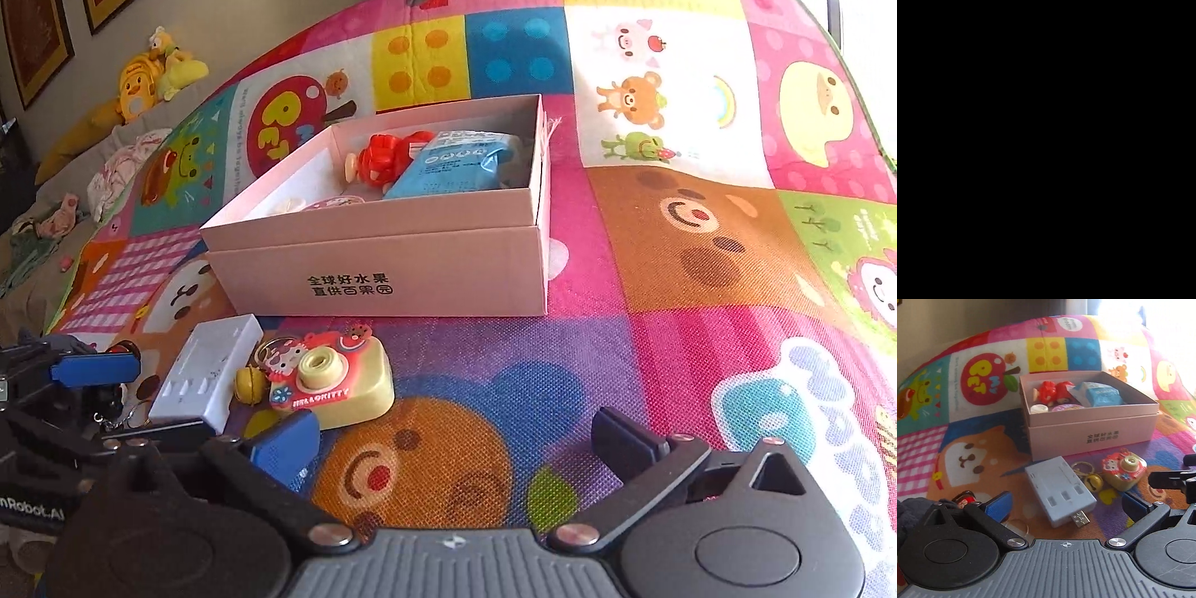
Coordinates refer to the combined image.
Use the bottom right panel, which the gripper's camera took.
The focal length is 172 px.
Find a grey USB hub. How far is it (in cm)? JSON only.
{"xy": [1060, 491], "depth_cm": 16.7}
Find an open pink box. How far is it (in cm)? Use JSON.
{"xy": [1089, 434], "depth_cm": 22.4}
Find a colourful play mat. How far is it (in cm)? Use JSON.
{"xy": [974, 442], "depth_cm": 26.2}
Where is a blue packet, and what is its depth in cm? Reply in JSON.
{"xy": [1100, 395], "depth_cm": 27.5}
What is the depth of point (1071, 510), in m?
0.15
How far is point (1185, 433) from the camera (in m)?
0.29
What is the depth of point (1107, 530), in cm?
15.2
